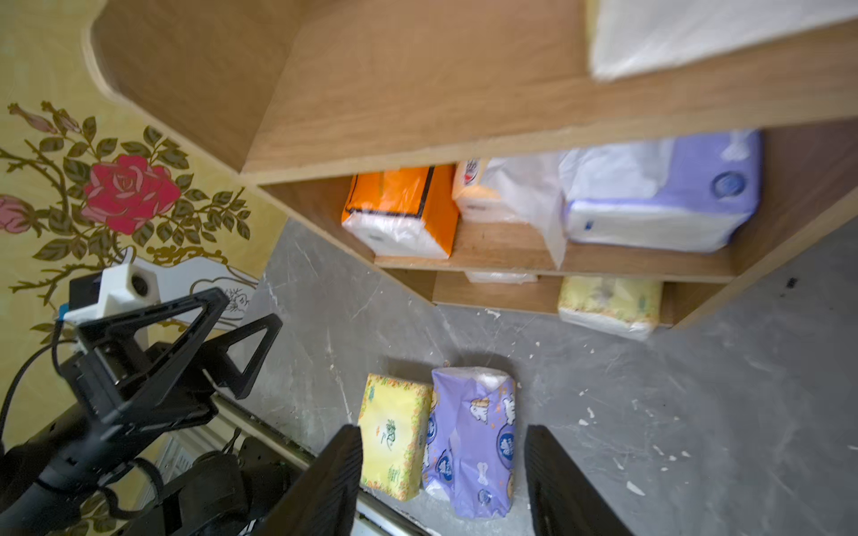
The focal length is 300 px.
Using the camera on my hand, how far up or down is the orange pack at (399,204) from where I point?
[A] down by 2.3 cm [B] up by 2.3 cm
[B] up by 2.3 cm
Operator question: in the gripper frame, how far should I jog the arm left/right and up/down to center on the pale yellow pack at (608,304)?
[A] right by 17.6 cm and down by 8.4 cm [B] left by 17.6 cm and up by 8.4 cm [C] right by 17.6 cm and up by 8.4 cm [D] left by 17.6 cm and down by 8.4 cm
[A] right by 17.6 cm and down by 8.4 cm
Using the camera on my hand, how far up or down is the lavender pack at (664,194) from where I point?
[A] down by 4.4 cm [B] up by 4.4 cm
[B] up by 4.4 cm
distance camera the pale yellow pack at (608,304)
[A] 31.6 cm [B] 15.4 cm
[A] 31.6 cm
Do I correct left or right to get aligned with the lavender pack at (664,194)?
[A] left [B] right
[B] right
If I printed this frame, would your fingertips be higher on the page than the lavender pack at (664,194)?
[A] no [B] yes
[A] no
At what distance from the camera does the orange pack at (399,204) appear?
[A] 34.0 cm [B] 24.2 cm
[B] 24.2 cm
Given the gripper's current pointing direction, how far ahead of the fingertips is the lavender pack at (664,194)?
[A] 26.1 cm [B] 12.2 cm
[B] 12.2 cm
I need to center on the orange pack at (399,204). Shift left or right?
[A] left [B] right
[A] left
